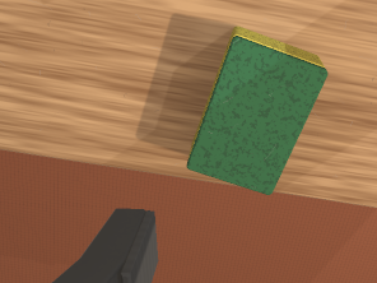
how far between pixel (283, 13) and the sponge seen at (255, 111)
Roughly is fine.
6 cm
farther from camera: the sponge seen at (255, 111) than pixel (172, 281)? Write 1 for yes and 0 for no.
0
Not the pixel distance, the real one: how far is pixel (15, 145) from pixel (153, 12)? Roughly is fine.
14 cm
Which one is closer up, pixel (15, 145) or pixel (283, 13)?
pixel (283, 13)
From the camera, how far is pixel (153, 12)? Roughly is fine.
27 cm
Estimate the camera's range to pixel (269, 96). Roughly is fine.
25 cm
